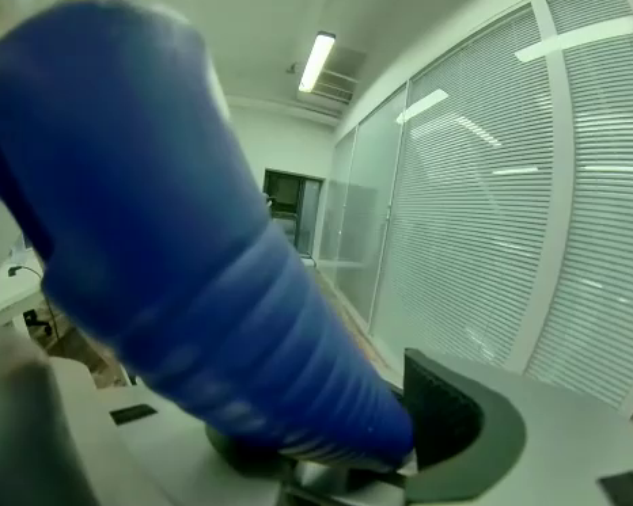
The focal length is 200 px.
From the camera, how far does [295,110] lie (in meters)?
3.728

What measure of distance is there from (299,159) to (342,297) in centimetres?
311.6

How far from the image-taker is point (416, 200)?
1433mm

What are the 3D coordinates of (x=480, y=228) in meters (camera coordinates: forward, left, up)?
(0.870, -0.862, 0.133)

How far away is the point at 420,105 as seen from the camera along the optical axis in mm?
1392

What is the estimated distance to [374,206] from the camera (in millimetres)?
2123

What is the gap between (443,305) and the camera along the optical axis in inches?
43.18

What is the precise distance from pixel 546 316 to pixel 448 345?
627 millimetres

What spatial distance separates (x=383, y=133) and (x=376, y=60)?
1.548 metres

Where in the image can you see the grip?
[169,269]

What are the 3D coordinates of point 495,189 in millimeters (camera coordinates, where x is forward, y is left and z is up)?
(777, -899, 337)

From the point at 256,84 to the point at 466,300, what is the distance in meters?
4.998

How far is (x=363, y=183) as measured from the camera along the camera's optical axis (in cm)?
247.5

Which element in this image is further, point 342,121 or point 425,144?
point 342,121

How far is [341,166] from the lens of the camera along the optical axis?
348.8cm

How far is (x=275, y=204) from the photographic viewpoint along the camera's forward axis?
15.410ft

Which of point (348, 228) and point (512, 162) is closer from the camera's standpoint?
point (512, 162)

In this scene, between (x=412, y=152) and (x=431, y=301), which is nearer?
(x=431, y=301)
